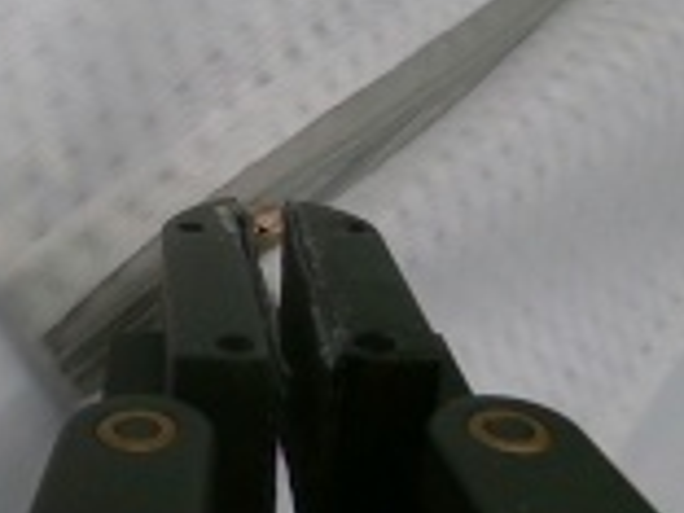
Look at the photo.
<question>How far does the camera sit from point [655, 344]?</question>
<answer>around 20.5 cm</answer>
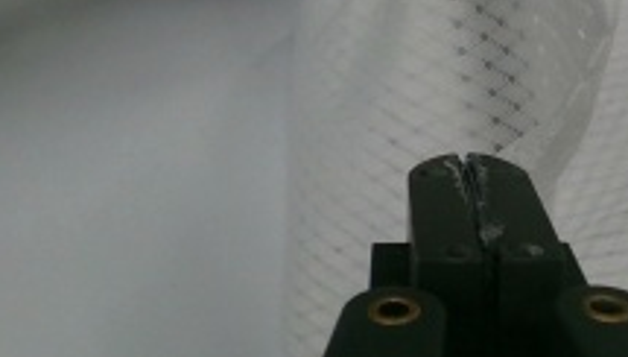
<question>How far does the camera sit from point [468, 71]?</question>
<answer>around 18.5 cm</answer>
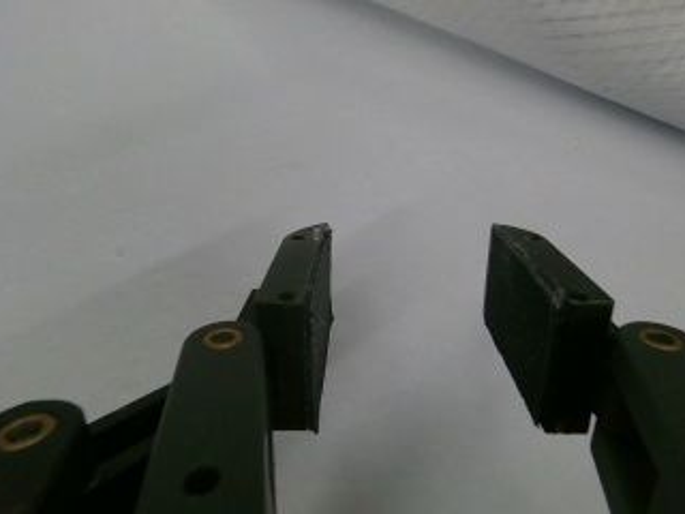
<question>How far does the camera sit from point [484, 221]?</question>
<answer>around 15.4 cm</answer>
